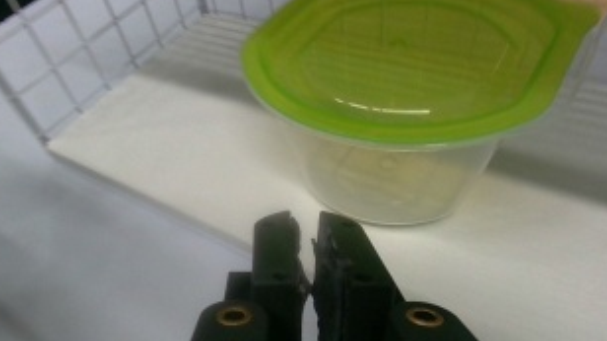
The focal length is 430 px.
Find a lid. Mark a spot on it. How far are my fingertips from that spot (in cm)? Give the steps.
Where the fingertips would meet: at (295, 255), depth: about 11.2 cm
Lid: at (403, 48), depth: about 15.3 cm
Forward = object depth - fingertip depth = 15.3 - 11.2 = 4.1 cm
Right of the fingertips: about 4.2 cm
Down from the fingertips: about -7.2 cm
Total distance = sqrt(forward^2 + right^2 + down^2) = sqrt(4.1^2 + 4.2^2 + (-7.2)^2) = 9.3 cm
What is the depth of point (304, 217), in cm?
18.4
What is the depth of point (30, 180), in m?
0.25
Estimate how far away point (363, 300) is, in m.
0.08
